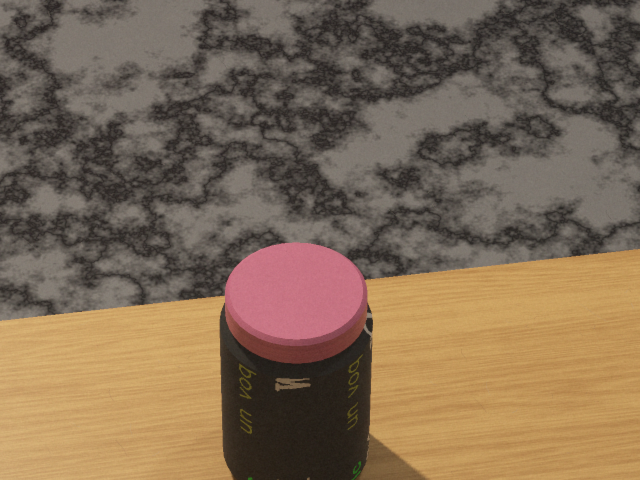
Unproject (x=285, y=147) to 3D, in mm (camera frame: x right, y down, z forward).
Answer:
(-29, -78, 2286)

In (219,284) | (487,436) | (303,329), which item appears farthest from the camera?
(219,284)

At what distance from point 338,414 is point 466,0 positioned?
4.171 feet

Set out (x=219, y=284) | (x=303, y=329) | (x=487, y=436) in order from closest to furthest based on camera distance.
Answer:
(x=303, y=329), (x=487, y=436), (x=219, y=284)

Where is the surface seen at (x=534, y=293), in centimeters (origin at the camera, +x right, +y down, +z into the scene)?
(10.4, 2.6, 132.5)

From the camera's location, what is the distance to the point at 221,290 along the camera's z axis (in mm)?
2168

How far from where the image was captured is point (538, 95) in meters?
2.334

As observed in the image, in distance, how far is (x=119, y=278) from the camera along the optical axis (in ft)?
7.142

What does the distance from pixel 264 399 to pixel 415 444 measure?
0.107m

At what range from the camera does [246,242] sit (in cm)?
220.6

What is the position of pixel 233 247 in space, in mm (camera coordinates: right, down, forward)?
(-70, 6, 2202)

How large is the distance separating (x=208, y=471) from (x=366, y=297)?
0.129m

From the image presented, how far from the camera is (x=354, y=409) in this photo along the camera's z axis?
119.7cm

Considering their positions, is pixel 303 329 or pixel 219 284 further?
pixel 219 284

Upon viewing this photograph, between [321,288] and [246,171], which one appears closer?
[321,288]

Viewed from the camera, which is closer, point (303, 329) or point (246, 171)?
point (303, 329)

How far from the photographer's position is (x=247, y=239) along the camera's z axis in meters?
2.209

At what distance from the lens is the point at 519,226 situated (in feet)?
7.289

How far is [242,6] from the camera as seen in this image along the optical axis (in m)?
2.413

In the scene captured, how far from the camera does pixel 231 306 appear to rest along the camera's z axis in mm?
1167

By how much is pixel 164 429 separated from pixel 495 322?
0.171 metres

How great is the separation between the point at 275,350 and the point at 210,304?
16.5 cm

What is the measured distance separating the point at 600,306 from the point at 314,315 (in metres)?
0.208
